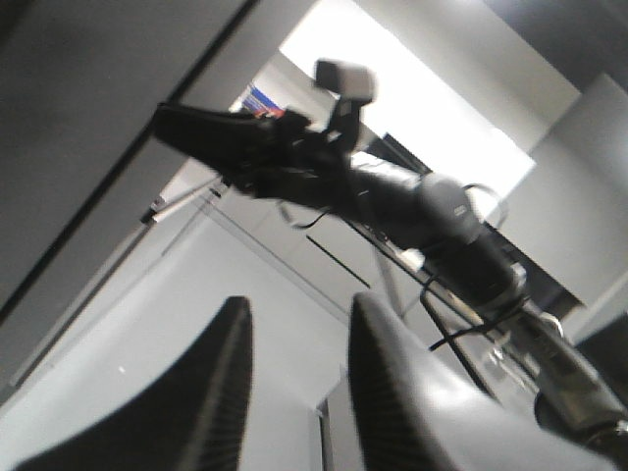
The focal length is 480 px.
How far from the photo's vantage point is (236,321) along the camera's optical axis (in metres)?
0.101

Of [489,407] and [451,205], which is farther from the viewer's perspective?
[451,205]

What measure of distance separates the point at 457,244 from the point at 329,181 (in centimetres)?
12.2

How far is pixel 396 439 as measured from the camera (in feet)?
0.254

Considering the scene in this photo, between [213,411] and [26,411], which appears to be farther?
[26,411]

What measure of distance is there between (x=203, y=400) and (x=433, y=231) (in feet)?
1.135

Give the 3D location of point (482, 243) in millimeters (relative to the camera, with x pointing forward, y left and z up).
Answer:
(408, -150, -26)

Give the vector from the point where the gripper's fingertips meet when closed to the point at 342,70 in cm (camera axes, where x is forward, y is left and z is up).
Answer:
(24.7, -3.0, 13.8)

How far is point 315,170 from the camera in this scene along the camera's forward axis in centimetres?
37.8

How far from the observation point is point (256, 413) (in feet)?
7.225

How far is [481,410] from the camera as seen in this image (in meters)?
0.072

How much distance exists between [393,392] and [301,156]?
0.308m

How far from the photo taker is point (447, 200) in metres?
0.395

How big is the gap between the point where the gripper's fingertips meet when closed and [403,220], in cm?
29.0

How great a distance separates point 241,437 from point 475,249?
343 mm

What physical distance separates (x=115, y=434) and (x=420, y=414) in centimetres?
4.2

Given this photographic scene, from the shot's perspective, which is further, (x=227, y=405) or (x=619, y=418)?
(x=619, y=418)

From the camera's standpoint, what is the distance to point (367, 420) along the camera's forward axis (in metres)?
0.100

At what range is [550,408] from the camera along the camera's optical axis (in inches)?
17.30

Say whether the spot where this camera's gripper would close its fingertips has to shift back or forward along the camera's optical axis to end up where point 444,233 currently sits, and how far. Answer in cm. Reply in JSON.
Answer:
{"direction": "forward", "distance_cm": 27.7}

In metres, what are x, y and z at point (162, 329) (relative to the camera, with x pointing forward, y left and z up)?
(2.132, 0.614, -0.507)

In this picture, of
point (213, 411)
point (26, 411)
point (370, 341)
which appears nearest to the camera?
point (213, 411)

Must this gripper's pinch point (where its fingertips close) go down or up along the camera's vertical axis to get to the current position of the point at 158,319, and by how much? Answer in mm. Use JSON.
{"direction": "down", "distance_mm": 445}

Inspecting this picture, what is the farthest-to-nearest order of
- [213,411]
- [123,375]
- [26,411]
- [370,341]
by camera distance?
1. [123,375]
2. [26,411]
3. [370,341]
4. [213,411]

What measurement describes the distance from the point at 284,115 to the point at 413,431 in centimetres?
32.8

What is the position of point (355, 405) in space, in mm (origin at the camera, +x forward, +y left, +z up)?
(111, -12, -44)

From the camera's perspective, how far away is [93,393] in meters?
1.643
